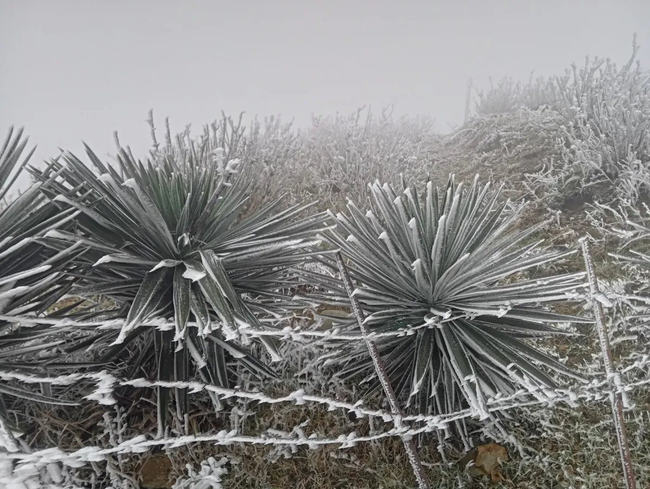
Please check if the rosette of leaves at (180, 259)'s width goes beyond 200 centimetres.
Nope
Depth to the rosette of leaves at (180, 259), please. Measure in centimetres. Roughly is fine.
156 centimetres
